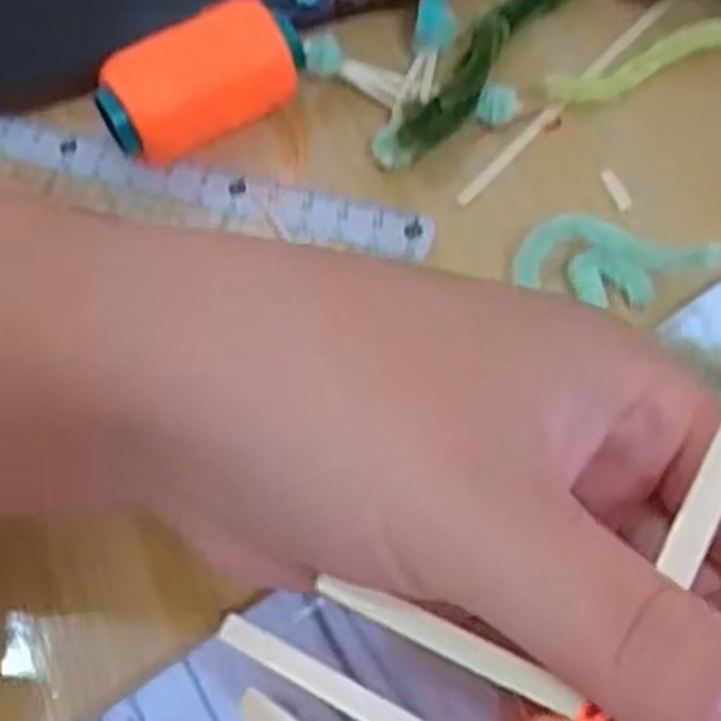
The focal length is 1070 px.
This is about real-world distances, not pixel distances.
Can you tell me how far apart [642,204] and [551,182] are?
0.025 m

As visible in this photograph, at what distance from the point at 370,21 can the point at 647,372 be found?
0.183m

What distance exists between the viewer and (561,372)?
168 millimetres

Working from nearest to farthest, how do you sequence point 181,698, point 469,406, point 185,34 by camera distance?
point 469,406
point 181,698
point 185,34

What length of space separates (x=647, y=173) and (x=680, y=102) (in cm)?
2.6

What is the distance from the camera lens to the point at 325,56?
0.296m

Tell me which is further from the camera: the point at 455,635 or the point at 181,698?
the point at 181,698

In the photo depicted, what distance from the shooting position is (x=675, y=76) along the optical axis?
298 millimetres

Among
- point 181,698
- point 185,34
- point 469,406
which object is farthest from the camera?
point 185,34

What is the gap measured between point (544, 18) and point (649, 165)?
6.0 centimetres

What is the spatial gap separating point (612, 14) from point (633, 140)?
0.150 ft

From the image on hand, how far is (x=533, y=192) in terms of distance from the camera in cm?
28.9

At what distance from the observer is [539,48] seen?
1.020ft

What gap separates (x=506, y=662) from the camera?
165 millimetres

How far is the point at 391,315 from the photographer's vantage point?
167 mm

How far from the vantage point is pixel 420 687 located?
0.171 metres

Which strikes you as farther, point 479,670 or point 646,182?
point 646,182

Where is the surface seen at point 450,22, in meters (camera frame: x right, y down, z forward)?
(0.027, -0.100, 0.311)

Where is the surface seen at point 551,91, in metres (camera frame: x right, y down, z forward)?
(0.054, -0.076, 0.293)

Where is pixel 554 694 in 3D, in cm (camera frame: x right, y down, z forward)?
(2.9, 5.0, 16.2)

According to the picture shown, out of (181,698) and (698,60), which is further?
(698,60)

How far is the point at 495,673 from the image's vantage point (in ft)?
0.543

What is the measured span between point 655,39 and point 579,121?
36 millimetres
